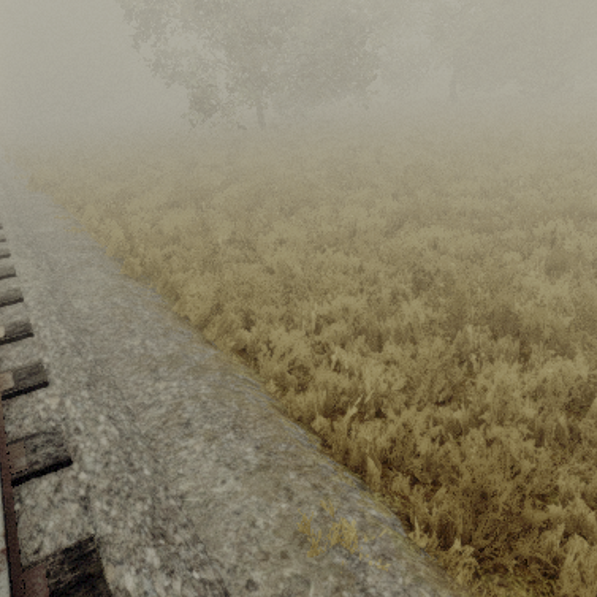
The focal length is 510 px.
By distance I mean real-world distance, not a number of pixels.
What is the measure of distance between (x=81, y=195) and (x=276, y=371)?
35.2 ft

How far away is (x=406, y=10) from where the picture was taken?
29146 millimetres

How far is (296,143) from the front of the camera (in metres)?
21.8

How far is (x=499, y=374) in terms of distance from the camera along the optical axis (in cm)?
458

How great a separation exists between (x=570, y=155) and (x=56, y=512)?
15.8 meters

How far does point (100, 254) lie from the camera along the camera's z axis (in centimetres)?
873

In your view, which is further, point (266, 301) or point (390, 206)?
point (390, 206)

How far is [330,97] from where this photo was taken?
92.7ft

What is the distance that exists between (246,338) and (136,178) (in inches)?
468

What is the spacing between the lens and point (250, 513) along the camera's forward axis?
333 centimetres

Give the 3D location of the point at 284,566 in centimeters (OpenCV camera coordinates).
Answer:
(-10, 150, 299)

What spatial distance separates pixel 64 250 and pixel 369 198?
6.49m

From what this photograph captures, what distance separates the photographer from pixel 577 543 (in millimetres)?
3531

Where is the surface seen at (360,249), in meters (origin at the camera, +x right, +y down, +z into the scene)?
(0.92, -0.79, 7.98)

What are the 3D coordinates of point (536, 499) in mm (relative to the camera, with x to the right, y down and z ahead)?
(1738, 1477, 4118)

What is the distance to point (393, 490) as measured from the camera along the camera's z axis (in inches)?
162

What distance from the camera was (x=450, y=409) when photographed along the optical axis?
15.9 ft

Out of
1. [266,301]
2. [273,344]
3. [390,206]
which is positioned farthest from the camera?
[390,206]

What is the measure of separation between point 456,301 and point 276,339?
2.13 metres

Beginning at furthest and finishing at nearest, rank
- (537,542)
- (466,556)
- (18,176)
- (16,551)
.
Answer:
(18,176)
(537,542)
(466,556)
(16,551)

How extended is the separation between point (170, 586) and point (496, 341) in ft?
15.2

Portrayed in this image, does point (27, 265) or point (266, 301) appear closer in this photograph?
point (266, 301)

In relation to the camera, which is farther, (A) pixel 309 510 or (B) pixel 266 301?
(B) pixel 266 301
